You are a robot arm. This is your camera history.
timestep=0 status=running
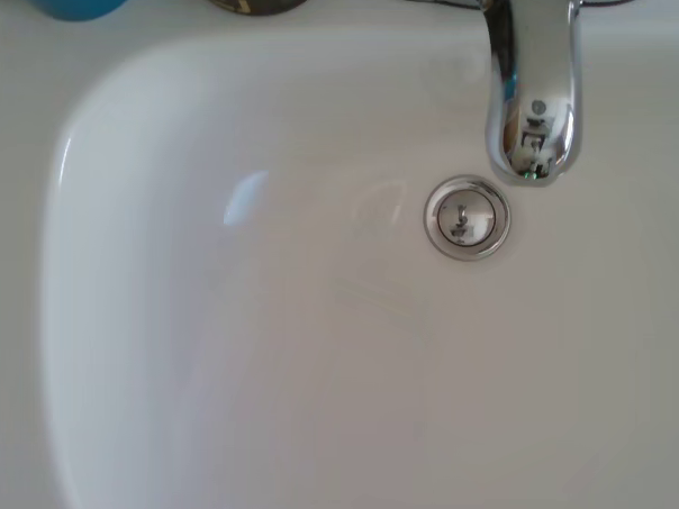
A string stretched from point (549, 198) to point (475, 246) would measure fifty-two millimetres.
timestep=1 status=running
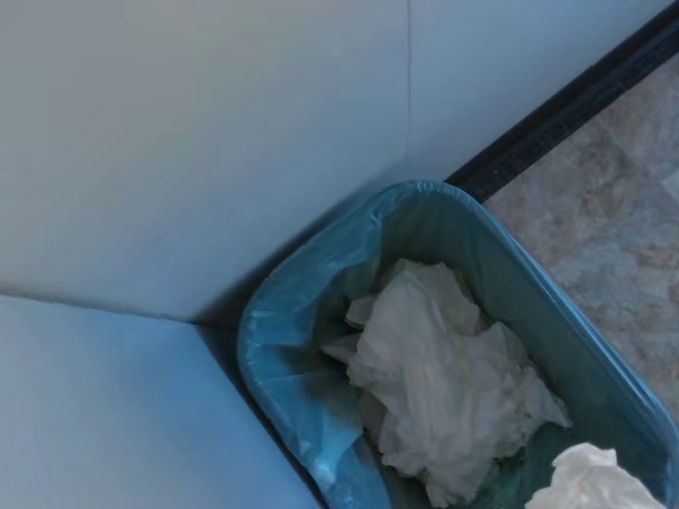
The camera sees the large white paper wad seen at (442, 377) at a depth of seven hundred ten millimetres.
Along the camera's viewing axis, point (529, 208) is nine hundred twenty-one millimetres out.
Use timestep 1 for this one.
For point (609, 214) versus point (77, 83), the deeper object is point (609, 214).
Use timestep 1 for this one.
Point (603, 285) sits nine hundred four millimetres from the camera.
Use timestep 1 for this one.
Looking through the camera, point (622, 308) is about nine hundred millimetres away.
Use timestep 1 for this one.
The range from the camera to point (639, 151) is nine hundred three millimetres.
